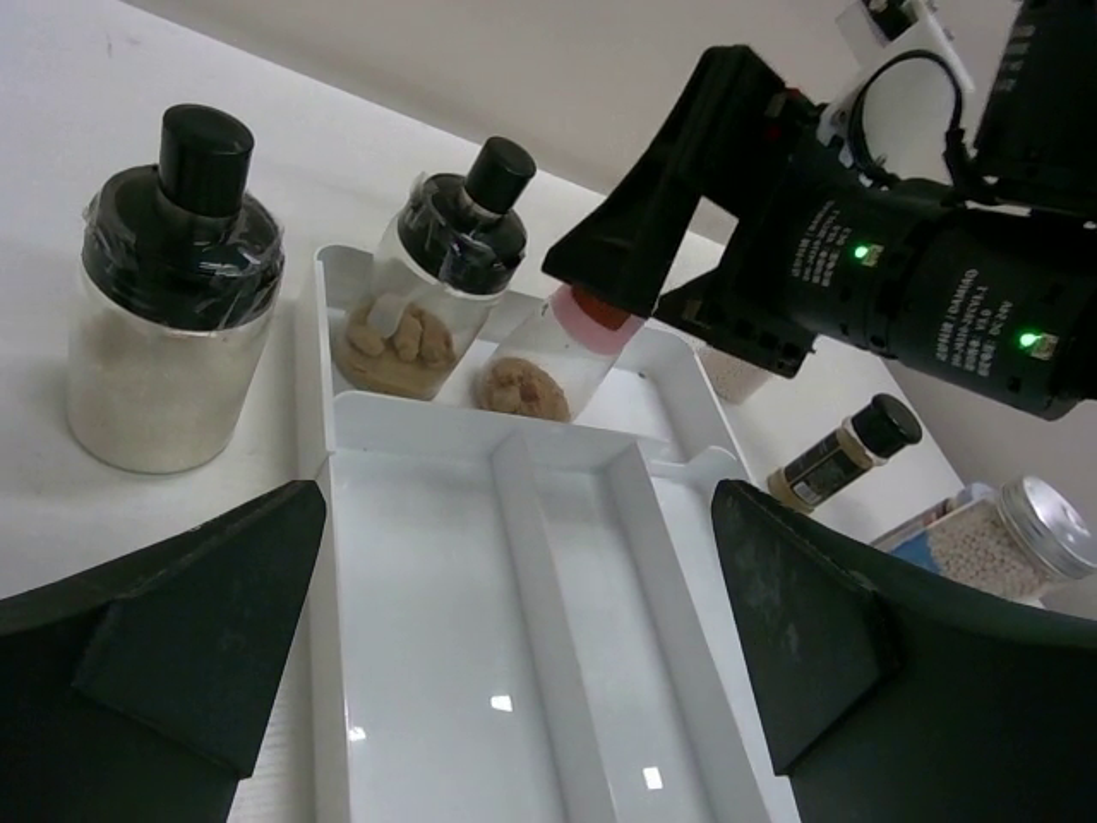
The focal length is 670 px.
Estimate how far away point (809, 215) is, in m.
0.24
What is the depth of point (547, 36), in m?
0.56
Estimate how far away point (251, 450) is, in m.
0.30
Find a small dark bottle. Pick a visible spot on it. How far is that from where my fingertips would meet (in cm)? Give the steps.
Where the fingertips would meet: pixel (514, 495), depth ≈ 14.9 cm
Small dark bottle: pixel (885, 427), depth ≈ 43.4 cm
Forward = object depth − fingertip depth = 43.4 − 14.9 = 28.5 cm
Right of the fingertips ≈ 23.3 cm
Down from the fingertips ≈ -1.2 cm
Total distance = √(forward² + right² + down²) = √(28.5² + 23.3² + (-1.2)²) = 36.8 cm
